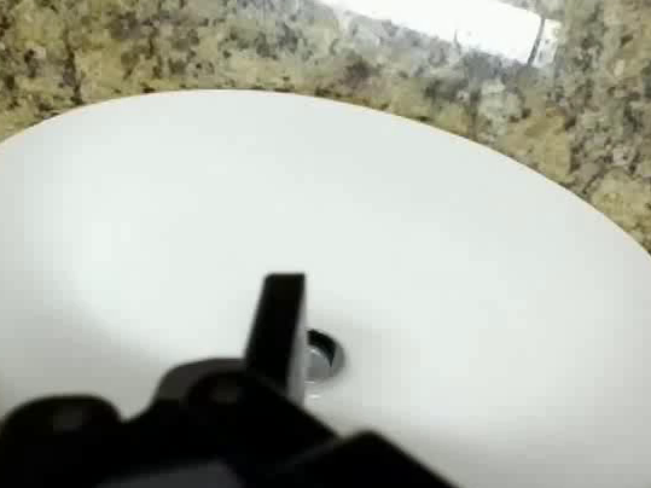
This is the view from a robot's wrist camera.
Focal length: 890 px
The sink @ <343, 190> is it farther from camera than the spot at <280, 288>? Reply YES or NO.
Answer:
YES
Can you tell how far the spot at <437, 400> is from the camera?
Answer:
0.46 meters
Work out how far the spot at <75, 129> is from the spot at <63, 220>.
Answer:
0.05 meters
how about the spot at <75, 129>, is it farther than 0.3 meters from the camera
Reply YES or NO.
Answer:
YES
